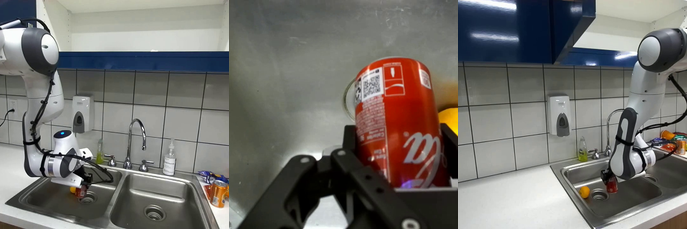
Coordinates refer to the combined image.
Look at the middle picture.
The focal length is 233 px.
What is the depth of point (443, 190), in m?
0.097
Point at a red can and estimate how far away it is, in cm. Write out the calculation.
Location: (398, 104)
Edges: (356, 131), (438, 118)
Size in the image = √((438 - 356)² + (131 - 118)²) = 83 px
True size ≈ 5.1 cm
Distance from the camera = focal length × true size / size in the image = 233 × 5.1 / 83 = 14.3 cm
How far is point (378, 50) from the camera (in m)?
0.250
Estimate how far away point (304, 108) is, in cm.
31.4
